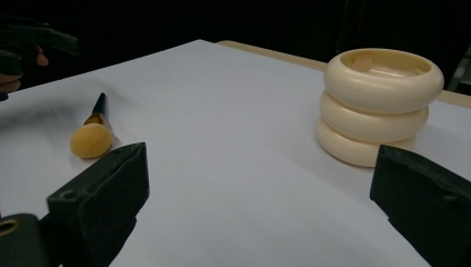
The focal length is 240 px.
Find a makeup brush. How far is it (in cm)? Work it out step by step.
Position in the image: (92, 137)
Endpoints: (85, 121), (112, 140)
Span in pixels = sqrt((112 - 85)^2 + (140 - 121)^2) = 33 px
Actual span: about 4.0 cm
Depth = focal length * actual span / span in pixels = 240 * 4.0 / 33 = 29.1 cm
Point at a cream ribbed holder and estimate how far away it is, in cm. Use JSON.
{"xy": [383, 82], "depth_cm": 20.3}
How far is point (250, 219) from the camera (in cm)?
21.1
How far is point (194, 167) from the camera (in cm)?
27.0
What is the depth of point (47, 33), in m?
0.339
